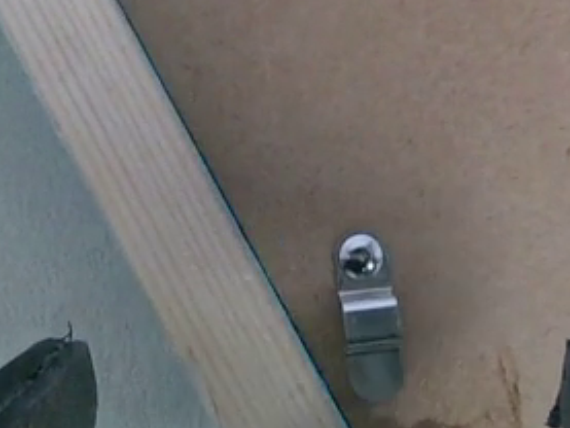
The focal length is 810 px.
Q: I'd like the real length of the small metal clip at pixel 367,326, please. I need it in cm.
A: 2.5 cm.
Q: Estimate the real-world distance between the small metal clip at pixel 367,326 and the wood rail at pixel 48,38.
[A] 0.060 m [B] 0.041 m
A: A
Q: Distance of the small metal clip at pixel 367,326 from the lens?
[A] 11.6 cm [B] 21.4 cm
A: A
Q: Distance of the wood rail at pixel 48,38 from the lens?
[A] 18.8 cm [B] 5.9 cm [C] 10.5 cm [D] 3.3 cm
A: C
